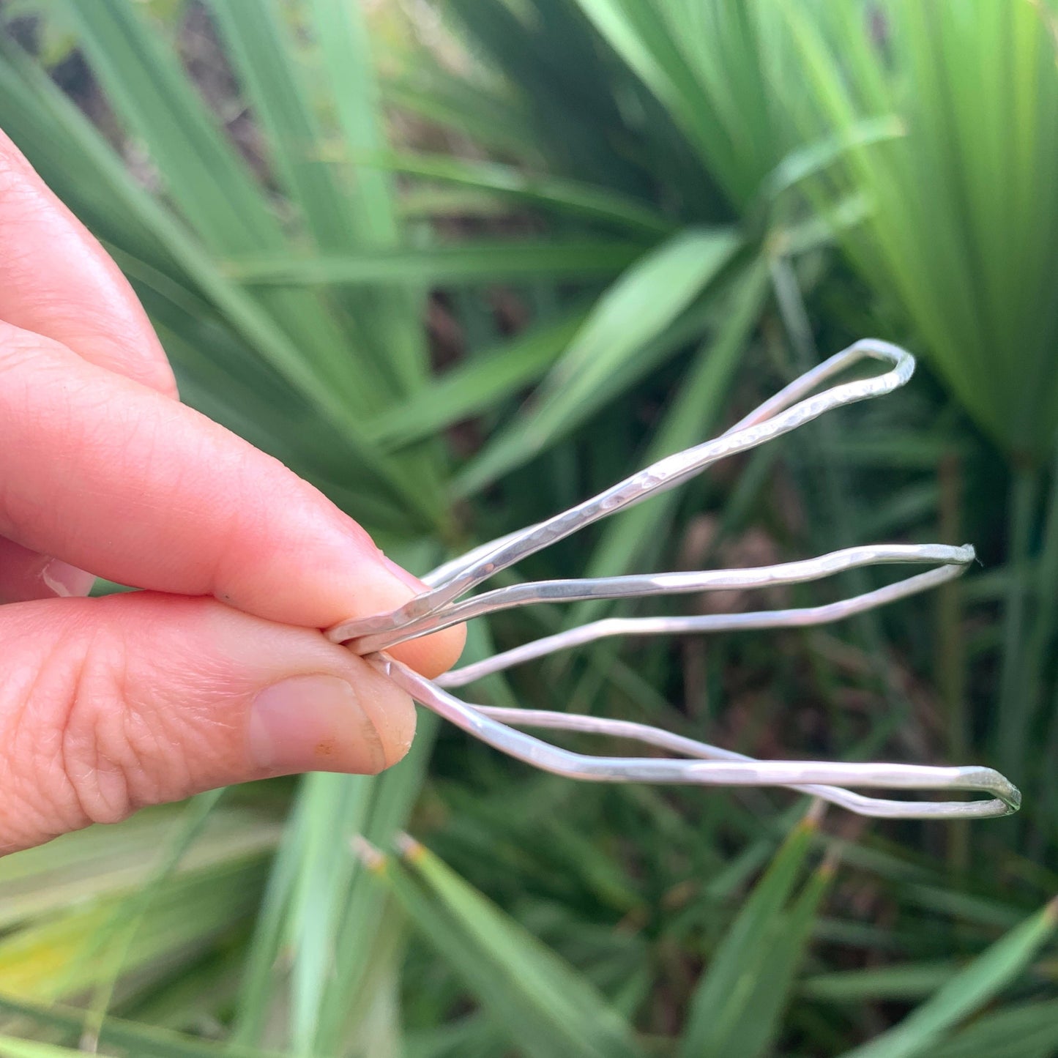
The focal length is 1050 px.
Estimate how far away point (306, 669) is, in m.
0.138
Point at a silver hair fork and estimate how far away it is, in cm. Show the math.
Location: (623, 587)
Opposite edges: (332, 635), (962, 572)
Size in pixels = √((962 − 332)² + (635 − 572)²) = 633 px
Physical size ≈ 7.0 cm
Depth = focal length × physical size / size in pixels = 1050 × 7.0 / 633 = 11.6 cm
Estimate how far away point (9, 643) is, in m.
0.134
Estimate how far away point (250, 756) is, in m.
0.143
